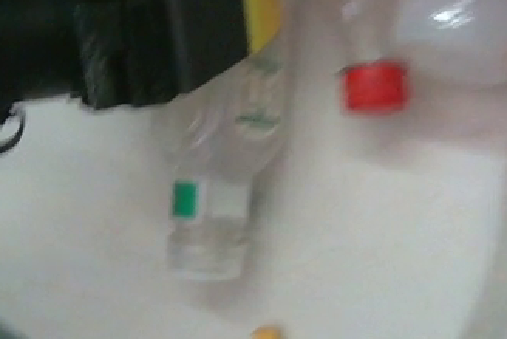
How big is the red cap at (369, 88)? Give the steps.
True span ~ 2.7 cm
Opposite edges: (343, 90), (405, 86)
Span in the image = sqrt((405 - 343)**2 + (90 - 86)**2) = 62 px
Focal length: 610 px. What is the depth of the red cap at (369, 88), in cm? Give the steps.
Depth = focal length * true span / span in the image = 610 * 2.7 / 62 = 26.6 cm
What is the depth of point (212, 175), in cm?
31.0
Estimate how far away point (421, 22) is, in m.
0.23
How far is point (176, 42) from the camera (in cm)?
23.9
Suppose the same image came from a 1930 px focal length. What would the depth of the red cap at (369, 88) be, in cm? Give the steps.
Depth = focal length * true span / span in the image = 1930 * 2.7 / 62 = 84.0 cm
